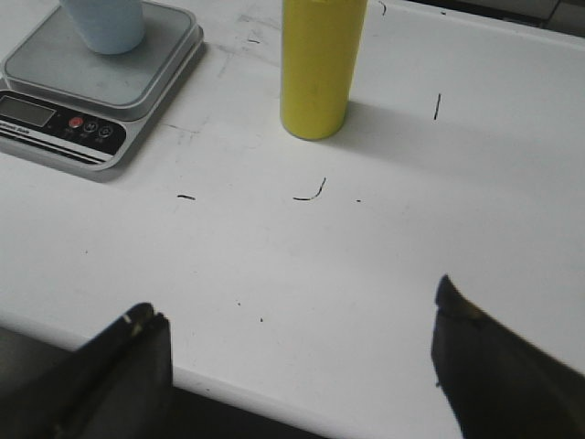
Estimate how far the cup located at (322, 29) sits to the left or right of the gripper tips. Measure in inches.
=> 0.7 inches to the right
From the end effector's own viewpoint, up or down to point at the cup located at (322, 29)?
=> up
What depth would a depth sensor at the camera report for the cup located at (322, 29), in inches?
=> 12.7 inches
